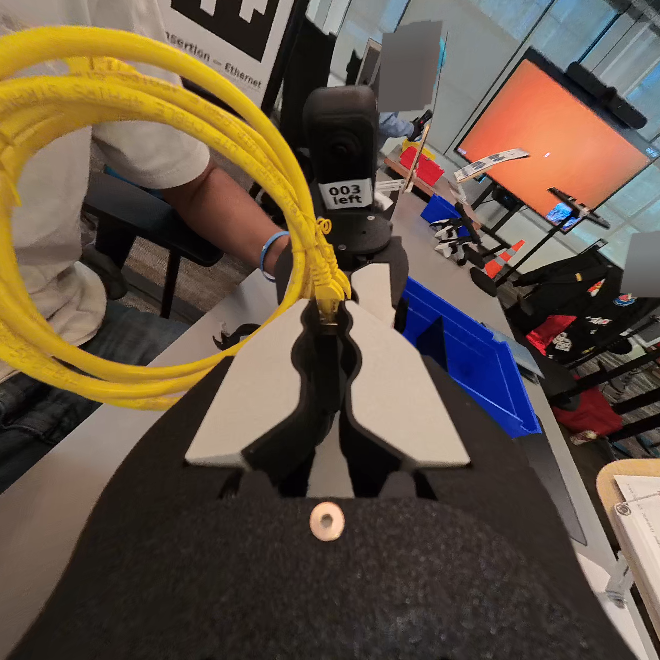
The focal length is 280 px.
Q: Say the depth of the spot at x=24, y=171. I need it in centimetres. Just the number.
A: 22.4
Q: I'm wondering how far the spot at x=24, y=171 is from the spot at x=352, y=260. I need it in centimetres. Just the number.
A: 27.5
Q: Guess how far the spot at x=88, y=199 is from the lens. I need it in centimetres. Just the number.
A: 39.2
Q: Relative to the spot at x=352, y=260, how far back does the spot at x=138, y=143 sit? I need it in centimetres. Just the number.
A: 9.9
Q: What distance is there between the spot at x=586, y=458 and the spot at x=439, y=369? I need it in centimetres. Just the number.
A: 282.0
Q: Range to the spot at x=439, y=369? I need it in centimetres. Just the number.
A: 8.9
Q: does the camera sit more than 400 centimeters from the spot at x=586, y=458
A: No
